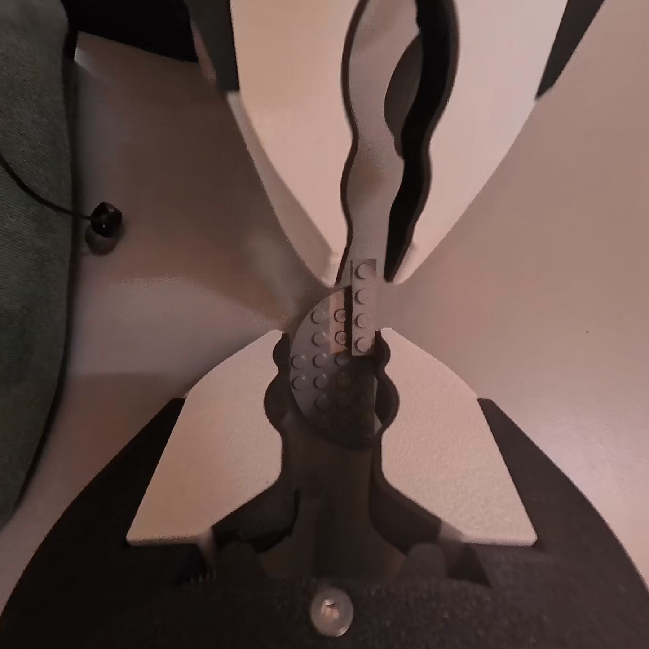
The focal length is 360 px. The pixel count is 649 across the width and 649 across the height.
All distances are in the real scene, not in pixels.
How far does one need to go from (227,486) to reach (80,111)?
22.9 centimetres

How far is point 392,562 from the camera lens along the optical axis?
0.416 ft

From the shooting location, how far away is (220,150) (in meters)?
0.193

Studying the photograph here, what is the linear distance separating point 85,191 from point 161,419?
6.32 inches

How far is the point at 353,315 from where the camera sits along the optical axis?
132 mm

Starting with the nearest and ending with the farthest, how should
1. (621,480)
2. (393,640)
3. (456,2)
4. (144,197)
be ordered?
(393,640)
(456,2)
(621,480)
(144,197)

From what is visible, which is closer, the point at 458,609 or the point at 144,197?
the point at 458,609

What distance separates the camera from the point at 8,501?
131 mm

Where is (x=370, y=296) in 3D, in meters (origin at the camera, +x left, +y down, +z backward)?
(-0.016, -0.009, -0.130)

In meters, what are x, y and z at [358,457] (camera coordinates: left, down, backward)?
(-0.013, 0.054, -0.140)

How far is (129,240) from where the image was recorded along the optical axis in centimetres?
18.1

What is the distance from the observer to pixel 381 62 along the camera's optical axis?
0.664 feet

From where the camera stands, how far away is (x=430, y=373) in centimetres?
10.2

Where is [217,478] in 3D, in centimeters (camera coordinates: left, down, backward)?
(2.2, 3.1, -7.0)

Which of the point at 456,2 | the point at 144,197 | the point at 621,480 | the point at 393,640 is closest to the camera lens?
the point at 393,640

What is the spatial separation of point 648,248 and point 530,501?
153mm

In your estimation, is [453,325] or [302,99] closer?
[302,99]

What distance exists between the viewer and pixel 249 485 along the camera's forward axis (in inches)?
2.70

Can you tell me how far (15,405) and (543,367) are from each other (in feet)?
0.665

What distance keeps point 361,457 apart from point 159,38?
0.237 meters

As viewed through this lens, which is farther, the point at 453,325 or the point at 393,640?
the point at 453,325

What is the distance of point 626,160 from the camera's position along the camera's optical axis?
17.3 centimetres
